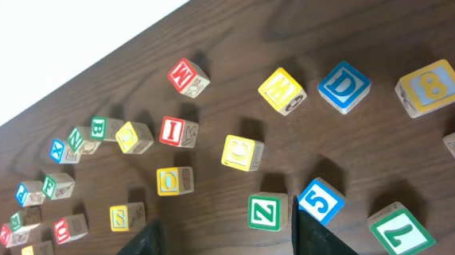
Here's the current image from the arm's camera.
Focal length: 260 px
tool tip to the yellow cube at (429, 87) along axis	11.3 cm
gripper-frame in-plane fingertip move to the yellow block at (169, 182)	left by 5.9 cm; down by 8.8 cm
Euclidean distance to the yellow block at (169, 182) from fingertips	19.9 cm
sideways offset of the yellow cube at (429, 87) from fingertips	right by 14.9 cm
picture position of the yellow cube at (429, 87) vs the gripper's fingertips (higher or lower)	higher
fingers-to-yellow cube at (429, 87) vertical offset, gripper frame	up by 3.0 cm
